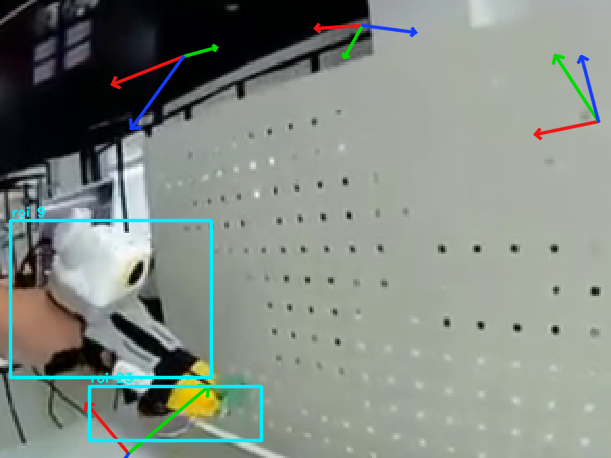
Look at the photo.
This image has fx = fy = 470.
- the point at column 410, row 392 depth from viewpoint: 34 centimetres.
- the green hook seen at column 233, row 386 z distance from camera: 36 centimetres.
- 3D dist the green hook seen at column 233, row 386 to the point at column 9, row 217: 519 centimetres.
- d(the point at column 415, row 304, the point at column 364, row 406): 11 centimetres.
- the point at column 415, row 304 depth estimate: 33 centimetres.
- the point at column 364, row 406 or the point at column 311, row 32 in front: The point at column 364, row 406.
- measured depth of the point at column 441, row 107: 29 centimetres.
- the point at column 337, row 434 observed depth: 40 centimetres.
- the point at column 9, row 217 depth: 443 centimetres.
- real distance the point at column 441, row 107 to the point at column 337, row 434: 29 centimetres.
